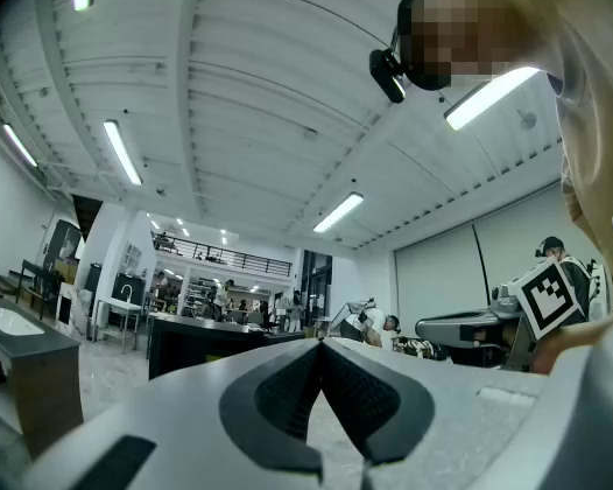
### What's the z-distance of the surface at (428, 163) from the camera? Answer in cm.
183.4 cm

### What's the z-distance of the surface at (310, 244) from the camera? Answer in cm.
430.8 cm

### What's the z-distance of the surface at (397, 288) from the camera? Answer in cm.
344.4 cm

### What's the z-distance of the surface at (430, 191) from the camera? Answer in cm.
227.2 cm

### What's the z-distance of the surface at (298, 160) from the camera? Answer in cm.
213.8 cm

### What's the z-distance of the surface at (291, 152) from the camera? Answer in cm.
202.3 cm

